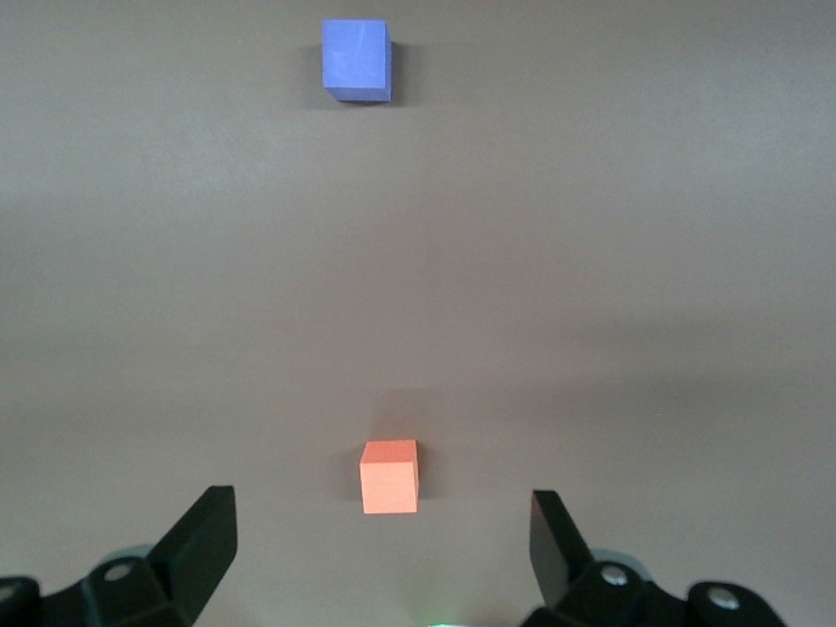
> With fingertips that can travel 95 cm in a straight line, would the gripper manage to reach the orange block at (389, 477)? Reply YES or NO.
YES.
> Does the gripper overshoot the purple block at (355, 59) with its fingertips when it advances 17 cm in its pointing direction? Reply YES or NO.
NO.
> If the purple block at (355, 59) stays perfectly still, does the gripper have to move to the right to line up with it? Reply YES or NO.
NO.
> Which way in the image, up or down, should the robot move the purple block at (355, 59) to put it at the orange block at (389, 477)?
Down.
